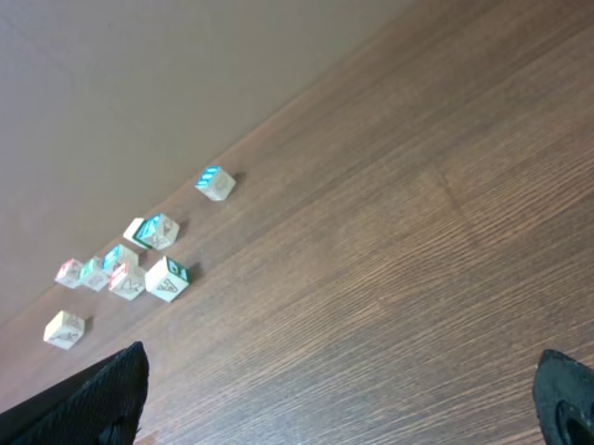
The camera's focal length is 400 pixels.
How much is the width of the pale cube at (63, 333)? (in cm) 4.1 cm
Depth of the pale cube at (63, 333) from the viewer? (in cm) 48.3 cm
